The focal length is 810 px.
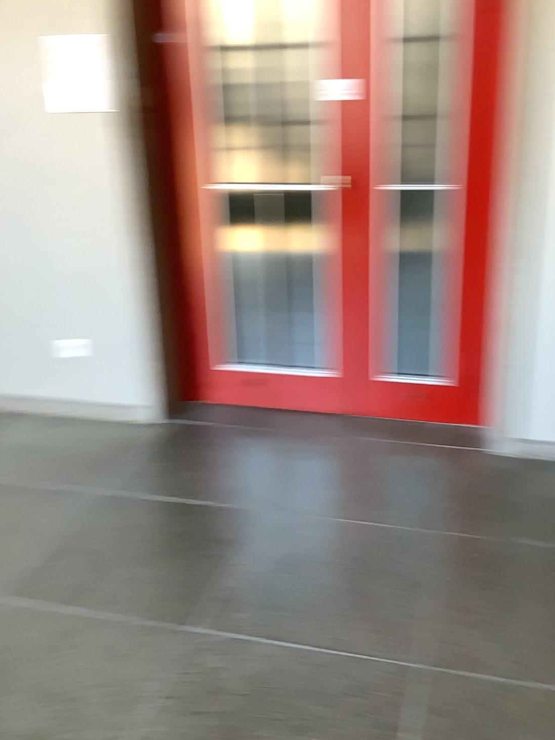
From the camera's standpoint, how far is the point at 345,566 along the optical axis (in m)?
2.68

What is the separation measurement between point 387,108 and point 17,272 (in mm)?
1823

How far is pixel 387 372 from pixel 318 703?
186cm

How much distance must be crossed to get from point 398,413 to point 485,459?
525 millimetres

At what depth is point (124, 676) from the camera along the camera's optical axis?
2.24 metres

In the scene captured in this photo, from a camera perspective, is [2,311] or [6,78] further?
[2,311]

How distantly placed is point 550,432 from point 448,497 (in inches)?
29.1

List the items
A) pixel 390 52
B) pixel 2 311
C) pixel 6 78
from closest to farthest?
pixel 390 52, pixel 6 78, pixel 2 311

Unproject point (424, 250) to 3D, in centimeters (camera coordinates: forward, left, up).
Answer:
(345, -63, 52)

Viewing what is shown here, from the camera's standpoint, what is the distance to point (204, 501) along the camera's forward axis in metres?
3.12

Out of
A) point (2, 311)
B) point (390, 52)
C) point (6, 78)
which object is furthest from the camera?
point (2, 311)

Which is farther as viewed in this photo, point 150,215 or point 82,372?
point 82,372

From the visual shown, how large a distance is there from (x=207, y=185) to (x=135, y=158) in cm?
37

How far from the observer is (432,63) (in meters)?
3.19

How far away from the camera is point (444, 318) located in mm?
3493

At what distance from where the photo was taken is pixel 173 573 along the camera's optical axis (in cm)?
269

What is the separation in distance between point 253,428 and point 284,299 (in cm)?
62

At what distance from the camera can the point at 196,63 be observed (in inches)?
133

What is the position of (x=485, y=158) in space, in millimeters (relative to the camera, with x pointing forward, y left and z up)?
(3052, -795, 806)

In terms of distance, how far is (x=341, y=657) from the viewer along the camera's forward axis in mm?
2274

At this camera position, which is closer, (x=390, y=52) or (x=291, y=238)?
(x=390, y=52)

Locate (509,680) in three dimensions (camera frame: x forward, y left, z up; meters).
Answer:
(2.16, -0.61, -0.82)

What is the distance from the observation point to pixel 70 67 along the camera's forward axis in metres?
3.32
